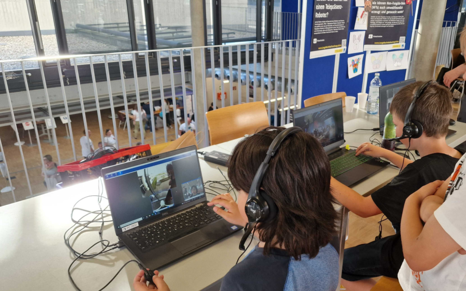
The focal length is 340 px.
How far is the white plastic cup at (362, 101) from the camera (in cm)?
304.5
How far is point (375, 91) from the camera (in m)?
2.87
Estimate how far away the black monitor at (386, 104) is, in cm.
226.2
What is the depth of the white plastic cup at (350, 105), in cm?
291.2
